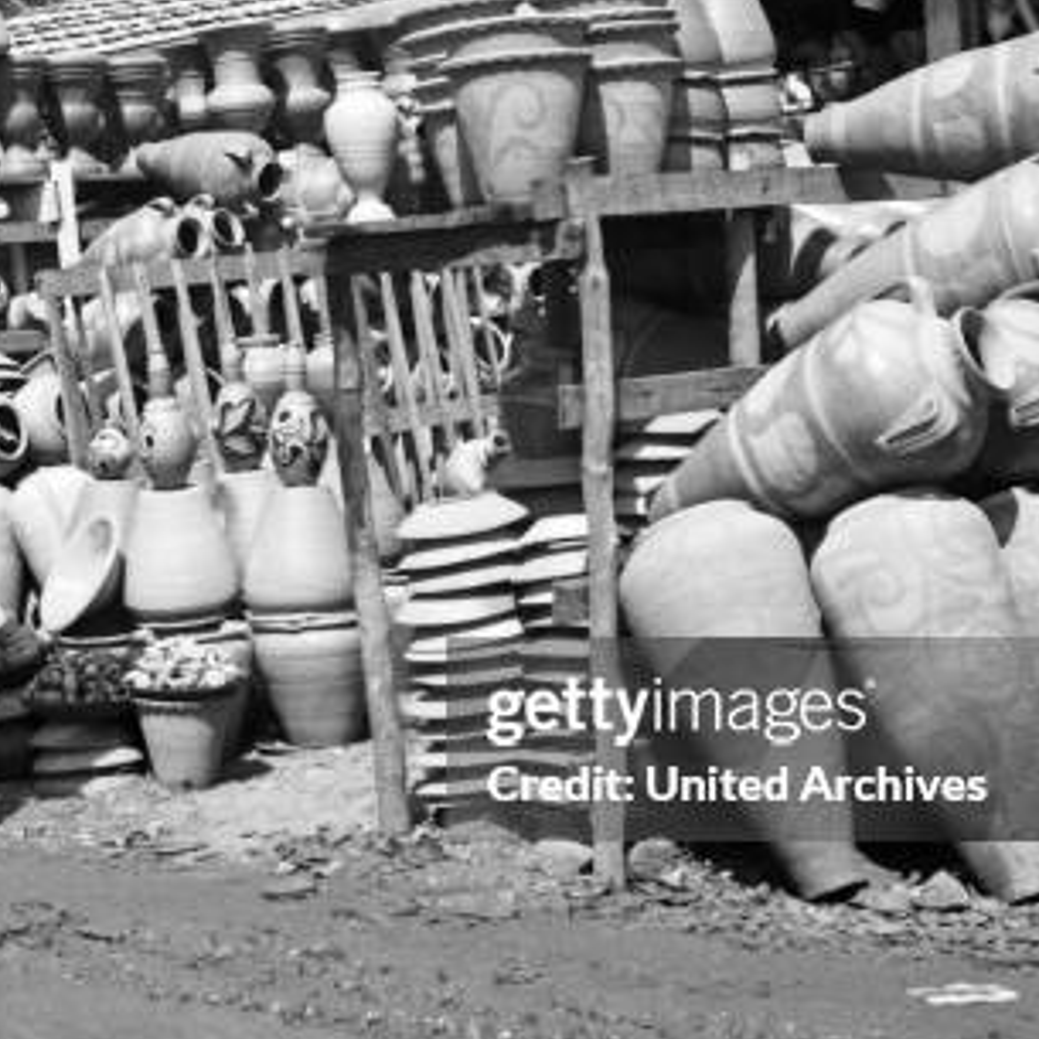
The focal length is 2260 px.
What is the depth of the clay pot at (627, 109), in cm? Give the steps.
Edges: (637, 42), (620, 177)
Physical size ≈ 32.4 cm
Size in the image = √((637 − 620)² + (177 − 42)²) = 136 px
Distance from the camera = focal length × physical size / size in the image = 2260 × 32.4 / 136 = 538.4 cm
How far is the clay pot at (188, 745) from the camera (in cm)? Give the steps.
Edges: (133, 704), (243, 704)
Physical size ≈ 30.0 cm
Size in the image = 243 − 133 = 110 px
Distance from the camera = focal length × physical size / size in the image = 2260 × 30.0 / 110 = 616.4 cm
